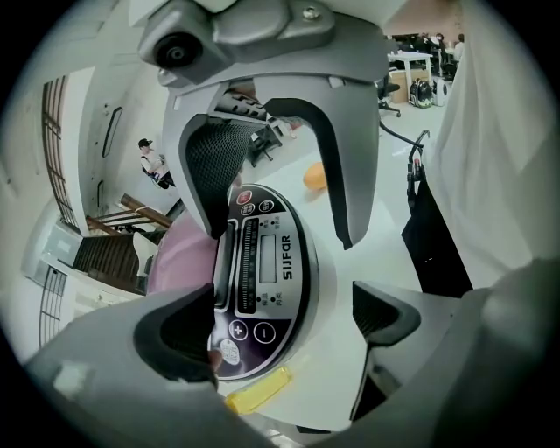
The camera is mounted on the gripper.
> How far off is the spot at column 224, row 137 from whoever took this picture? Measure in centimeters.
10.4 cm.
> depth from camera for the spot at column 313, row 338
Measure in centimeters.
Its depth is about 20.8 cm.
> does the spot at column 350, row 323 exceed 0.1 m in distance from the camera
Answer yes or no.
yes
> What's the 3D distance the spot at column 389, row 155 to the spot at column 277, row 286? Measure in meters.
Estimated: 1.686 m.
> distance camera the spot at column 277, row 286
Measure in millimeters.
I'd estimate 89 mm.
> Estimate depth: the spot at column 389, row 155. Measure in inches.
Depth: 42.5 in.
